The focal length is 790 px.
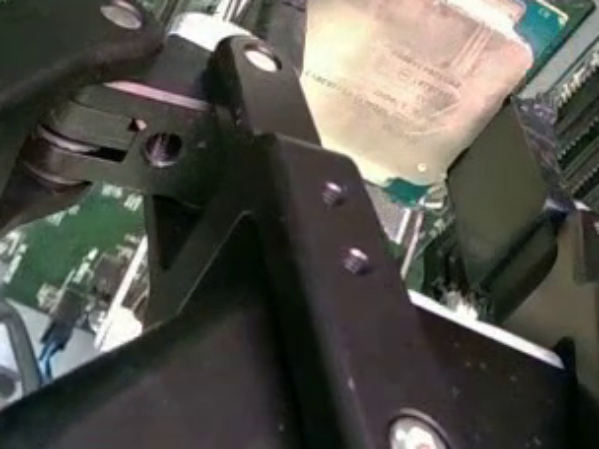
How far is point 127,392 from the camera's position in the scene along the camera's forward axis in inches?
2.51

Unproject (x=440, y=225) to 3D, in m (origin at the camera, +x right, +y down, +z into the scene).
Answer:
(0.038, 0.000, 0.210)

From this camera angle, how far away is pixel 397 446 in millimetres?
63

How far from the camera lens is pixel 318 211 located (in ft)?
0.269

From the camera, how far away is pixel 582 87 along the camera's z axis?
0.178 m

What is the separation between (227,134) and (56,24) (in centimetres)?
2.5

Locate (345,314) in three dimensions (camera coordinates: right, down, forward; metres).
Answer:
(0.004, 0.008, 0.072)

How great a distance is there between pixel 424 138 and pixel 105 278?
0.394 feet

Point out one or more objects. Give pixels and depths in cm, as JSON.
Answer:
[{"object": "cpu", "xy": [426, 36], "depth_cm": 13.8}]

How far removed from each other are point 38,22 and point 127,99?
0.014m

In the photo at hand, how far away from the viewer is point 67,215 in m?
0.220

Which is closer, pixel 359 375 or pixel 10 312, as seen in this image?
pixel 359 375

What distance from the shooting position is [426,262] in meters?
0.216

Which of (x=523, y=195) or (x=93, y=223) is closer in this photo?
(x=523, y=195)

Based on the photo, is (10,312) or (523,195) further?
(10,312)

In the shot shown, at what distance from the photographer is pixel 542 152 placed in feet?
0.447

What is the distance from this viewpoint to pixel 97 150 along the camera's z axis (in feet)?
0.337
